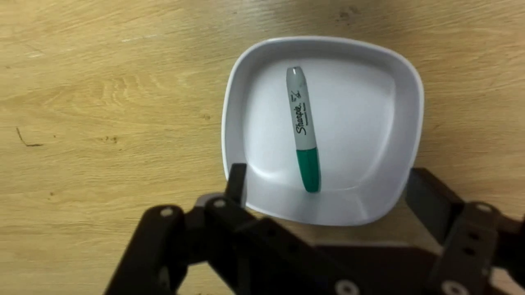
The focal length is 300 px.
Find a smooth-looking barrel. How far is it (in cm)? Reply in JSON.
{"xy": [302, 108], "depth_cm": 32.9}
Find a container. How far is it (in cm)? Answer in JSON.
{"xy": [357, 123], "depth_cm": 32.7}
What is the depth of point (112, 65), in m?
0.351
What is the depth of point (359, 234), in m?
0.375
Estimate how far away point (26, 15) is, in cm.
34.8
